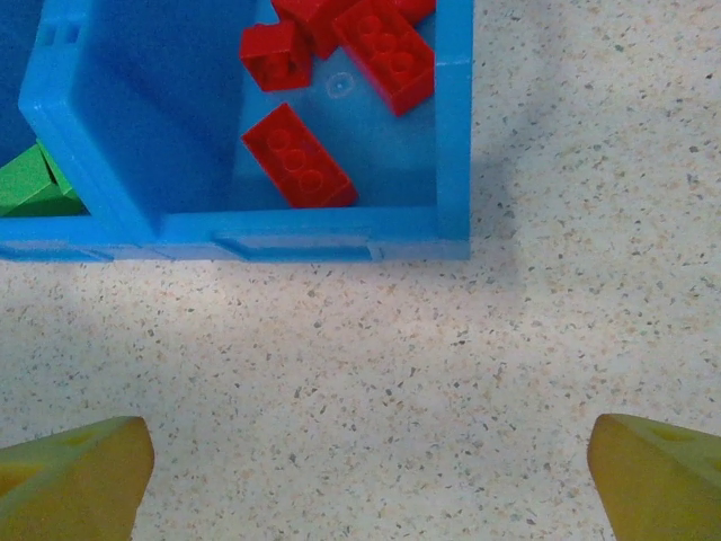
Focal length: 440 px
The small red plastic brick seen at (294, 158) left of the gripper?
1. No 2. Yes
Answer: 2. Yes
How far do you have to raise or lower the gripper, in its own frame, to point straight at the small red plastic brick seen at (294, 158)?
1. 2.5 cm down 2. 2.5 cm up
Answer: 2. 2.5 cm up
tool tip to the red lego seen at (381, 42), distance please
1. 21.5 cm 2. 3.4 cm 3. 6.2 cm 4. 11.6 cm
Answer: 1. 21.5 cm
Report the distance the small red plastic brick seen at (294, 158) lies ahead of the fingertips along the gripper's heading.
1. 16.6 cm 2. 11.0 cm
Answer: 1. 16.6 cm
